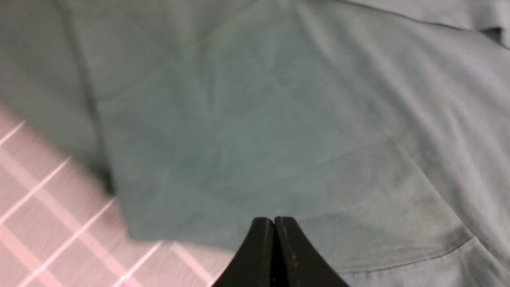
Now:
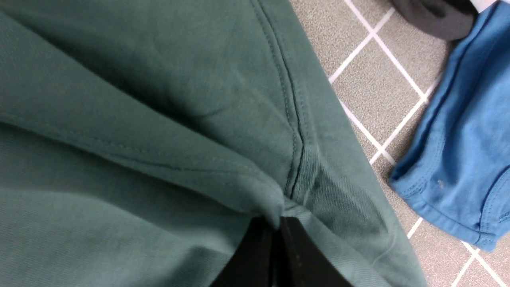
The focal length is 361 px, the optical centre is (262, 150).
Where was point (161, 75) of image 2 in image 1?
out of view
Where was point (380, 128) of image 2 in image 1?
out of view
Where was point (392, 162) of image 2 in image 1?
out of view
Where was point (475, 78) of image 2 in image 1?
out of view
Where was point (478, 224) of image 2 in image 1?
out of view
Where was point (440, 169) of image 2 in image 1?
out of view
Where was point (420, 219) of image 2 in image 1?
out of view
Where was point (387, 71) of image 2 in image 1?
out of view
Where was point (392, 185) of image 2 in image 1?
out of view
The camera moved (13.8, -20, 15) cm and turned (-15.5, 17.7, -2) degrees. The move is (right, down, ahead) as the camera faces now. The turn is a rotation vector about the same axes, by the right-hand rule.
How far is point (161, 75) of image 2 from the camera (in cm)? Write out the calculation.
Match in image 1: out of view, so can't triangulate
Depth by eye ~ 15.6 cm
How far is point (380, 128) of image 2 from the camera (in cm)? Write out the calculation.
Match in image 1: out of view, so can't triangulate
Depth by eye ~ 20.4 cm
